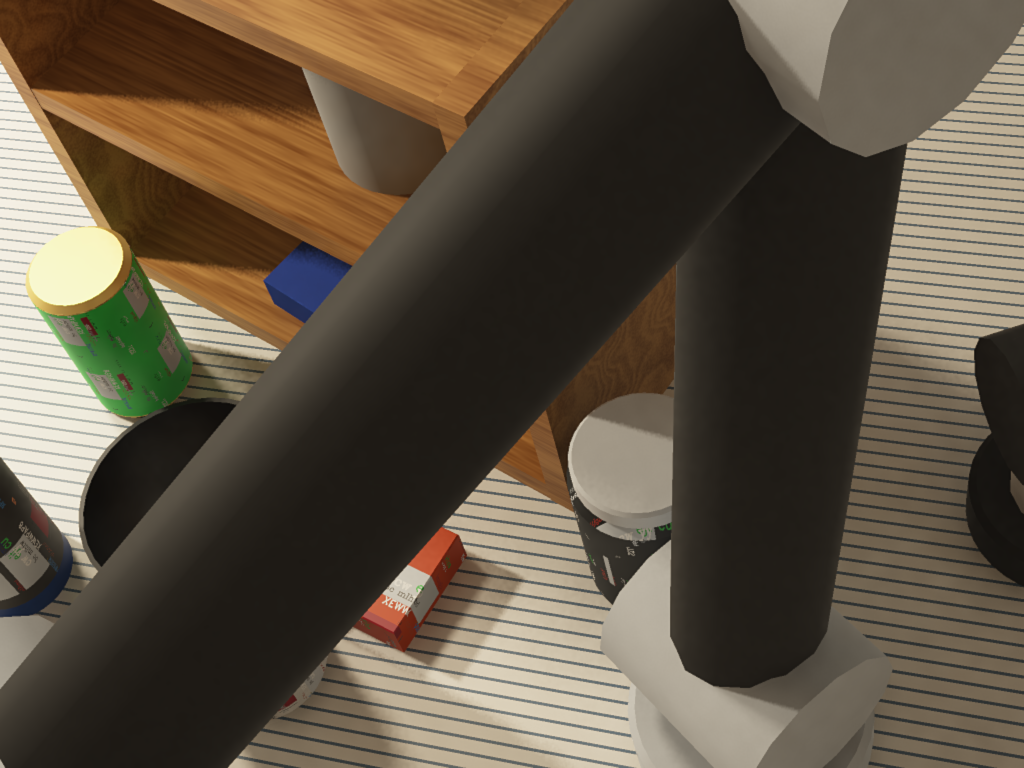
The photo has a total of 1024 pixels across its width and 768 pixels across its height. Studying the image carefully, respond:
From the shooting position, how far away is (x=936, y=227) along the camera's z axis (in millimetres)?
1067

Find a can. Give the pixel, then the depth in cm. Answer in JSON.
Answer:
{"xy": [109, 320], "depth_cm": 100.3}

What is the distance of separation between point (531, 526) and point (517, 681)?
0.321 ft

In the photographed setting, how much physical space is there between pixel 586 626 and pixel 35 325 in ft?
1.469

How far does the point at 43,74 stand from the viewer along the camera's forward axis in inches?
39.83

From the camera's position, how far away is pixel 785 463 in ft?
2.097

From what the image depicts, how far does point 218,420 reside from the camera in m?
1.044

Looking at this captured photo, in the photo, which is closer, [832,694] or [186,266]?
[832,694]

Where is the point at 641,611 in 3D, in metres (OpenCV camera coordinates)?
(0.062, 0.109, 0.813)

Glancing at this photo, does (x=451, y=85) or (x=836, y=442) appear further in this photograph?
(x=451, y=85)

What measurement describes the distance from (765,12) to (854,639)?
0.421m

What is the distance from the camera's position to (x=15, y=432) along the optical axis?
109.8 centimetres

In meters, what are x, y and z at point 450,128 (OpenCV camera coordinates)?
(-0.026, -0.110, 0.727)

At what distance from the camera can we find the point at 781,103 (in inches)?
18.68

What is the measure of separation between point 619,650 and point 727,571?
140 mm

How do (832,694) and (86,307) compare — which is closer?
(832,694)

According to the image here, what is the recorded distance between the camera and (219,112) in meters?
0.970

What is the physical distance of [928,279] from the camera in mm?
1046
